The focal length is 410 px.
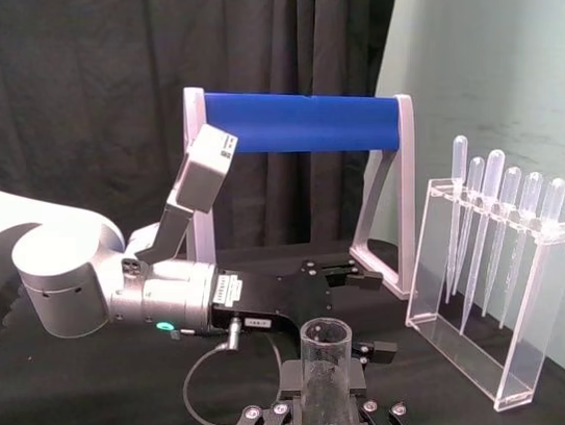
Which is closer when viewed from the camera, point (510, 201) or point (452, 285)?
point (510, 201)

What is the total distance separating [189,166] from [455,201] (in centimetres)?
32.1

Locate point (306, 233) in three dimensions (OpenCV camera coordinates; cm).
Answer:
(6.5, 5.8, 109.4)

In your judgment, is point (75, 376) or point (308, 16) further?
point (308, 16)

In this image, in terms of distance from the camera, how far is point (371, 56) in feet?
3.550

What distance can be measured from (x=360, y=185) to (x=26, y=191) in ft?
2.907

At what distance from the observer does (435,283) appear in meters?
0.519

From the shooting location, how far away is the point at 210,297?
1.077 feet

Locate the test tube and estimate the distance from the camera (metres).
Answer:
(326,373), 0.139 metres

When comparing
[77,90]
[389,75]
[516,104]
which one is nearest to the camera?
[516,104]

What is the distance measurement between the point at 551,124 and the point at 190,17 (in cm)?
87.3

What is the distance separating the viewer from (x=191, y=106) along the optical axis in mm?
471

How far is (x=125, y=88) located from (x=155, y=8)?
0.209 m

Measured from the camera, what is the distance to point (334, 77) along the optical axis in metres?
0.835

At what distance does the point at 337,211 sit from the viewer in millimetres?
906

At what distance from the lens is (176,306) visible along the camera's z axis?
0.325m

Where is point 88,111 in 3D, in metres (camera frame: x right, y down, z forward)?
(-0.500, -0.259, 1.084)

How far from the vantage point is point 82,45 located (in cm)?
103.9
